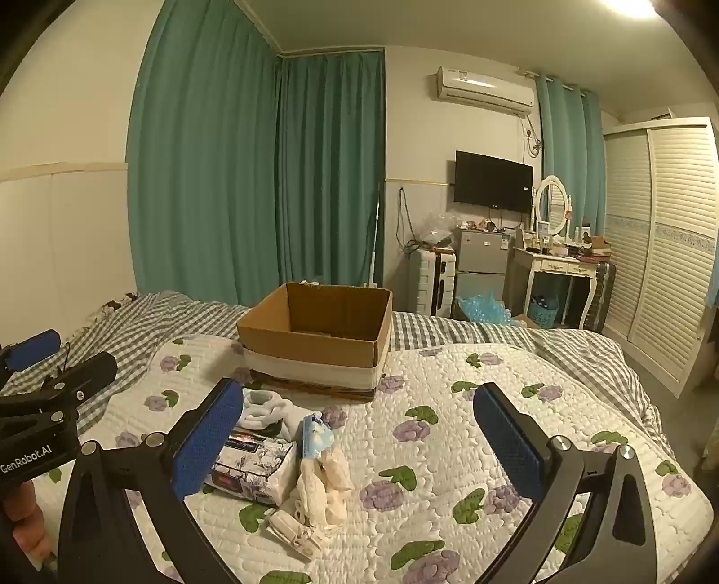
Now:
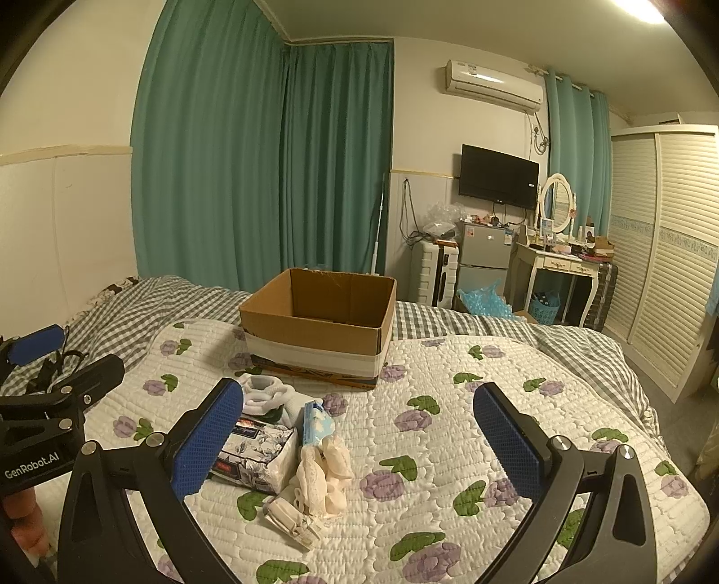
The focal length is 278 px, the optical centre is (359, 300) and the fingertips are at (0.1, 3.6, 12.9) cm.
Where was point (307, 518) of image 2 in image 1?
[308, 529]
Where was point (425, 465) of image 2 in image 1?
[424, 475]
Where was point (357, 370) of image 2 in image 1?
[354, 382]
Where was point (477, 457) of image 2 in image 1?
[475, 465]
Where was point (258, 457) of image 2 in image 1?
[258, 470]
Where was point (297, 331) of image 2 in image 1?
[294, 346]
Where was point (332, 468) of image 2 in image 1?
[332, 480]
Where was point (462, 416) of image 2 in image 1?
[460, 425]
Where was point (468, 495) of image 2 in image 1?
[467, 503]
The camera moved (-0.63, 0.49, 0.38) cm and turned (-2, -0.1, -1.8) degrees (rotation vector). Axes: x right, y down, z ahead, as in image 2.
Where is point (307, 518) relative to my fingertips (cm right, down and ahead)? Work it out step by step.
Match in image 1: (308, 529)
Lens distortion: too large to triangulate
Depth ≈ 18.5 cm
Right of the camera ≈ -4.6 cm
Down from the camera ≈ 19.2 cm
Offset = (right, down, depth) - fingertips = (-4.6, 19.2, 18.5) - (0.1, 3.6, 12.9) = (-4.7, 15.6, 5.6) cm
Between the fingers? no
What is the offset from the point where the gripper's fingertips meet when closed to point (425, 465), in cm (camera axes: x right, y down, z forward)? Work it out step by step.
Match in image 1: (424, 475)
Lens distortion: too large to triangulate
Depth ≈ 25.3 cm
Right of the camera ≈ 7.1 cm
Down from the camera ≈ 17.7 cm
Offset = (right, down, depth) - fingertips = (7.1, 17.7, 25.3) - (0.1, 3.6, 12.9) = (7.0, 14.1, 12.4) cm
Between the fingers? no
